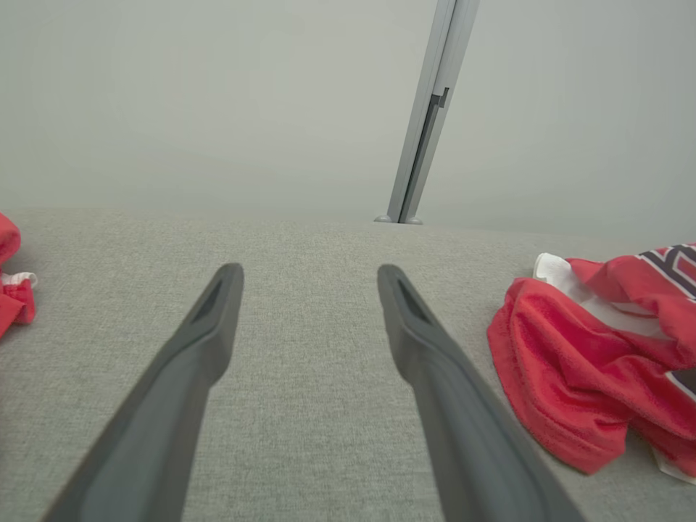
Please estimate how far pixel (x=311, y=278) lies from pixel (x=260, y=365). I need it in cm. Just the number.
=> 10.4
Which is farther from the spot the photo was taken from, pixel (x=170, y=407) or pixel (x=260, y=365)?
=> pixel (x=260, y=365)
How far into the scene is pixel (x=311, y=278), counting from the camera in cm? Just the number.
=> 31.2
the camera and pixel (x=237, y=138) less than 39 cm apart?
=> no
